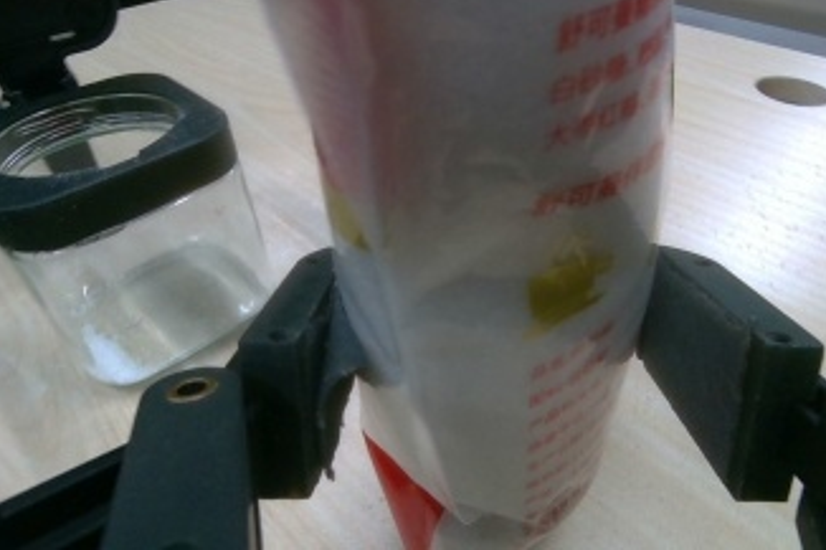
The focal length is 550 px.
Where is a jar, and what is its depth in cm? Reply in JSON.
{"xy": [95, 173], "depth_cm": 15.1}
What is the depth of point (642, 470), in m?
0.169
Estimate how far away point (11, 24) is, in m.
0.187
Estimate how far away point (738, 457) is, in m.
0.073
